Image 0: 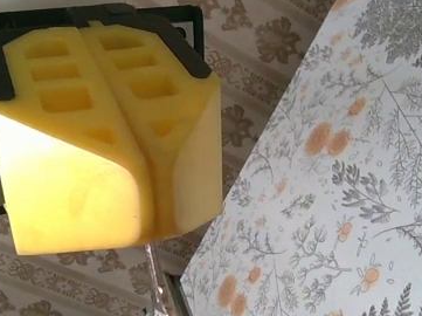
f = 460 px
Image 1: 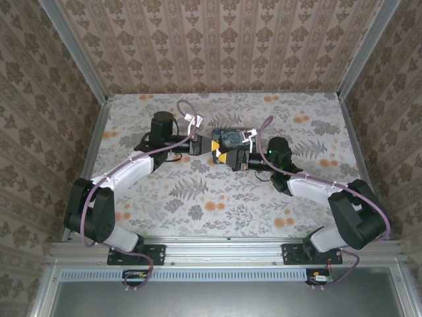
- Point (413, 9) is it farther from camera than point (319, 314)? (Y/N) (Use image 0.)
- Y
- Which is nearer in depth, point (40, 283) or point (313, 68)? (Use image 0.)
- point (313, 68)
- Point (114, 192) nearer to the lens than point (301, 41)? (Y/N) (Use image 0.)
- Y
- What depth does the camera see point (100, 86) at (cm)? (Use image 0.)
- 9.4 cm
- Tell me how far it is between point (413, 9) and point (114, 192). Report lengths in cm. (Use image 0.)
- 46.8 cm
